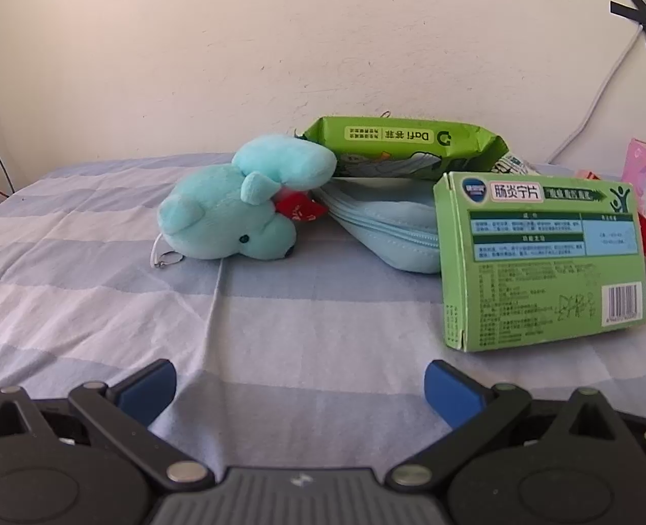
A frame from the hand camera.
### Which of the striped bed sheet at (53, 272) and the teal plush toy at (232, 206) is the camera farther from?
the striped bed sheet

### Q: distance between point (231, 246) and point (160, 243)?
roughly 7.5 cm

### What is the depth value of the green wipes pack at (405, 143)?
roughly 20.0 cm

### Which has the larger distance to the camera, the green medicine box at (544, 261) or the light-blue zip pouch at (389, 232)?
the light-blue zip pouch

### Point (160, 243) farther than point (517, 343) by?
roughly 10.6 cm

### Please tell me the depth of point (281, 367) as seen from the camera.
roughly 15.8 cm

### In terms of distance to the camera, which is greater: point (493, 427) or point (458, 312)?
point (458, 312)

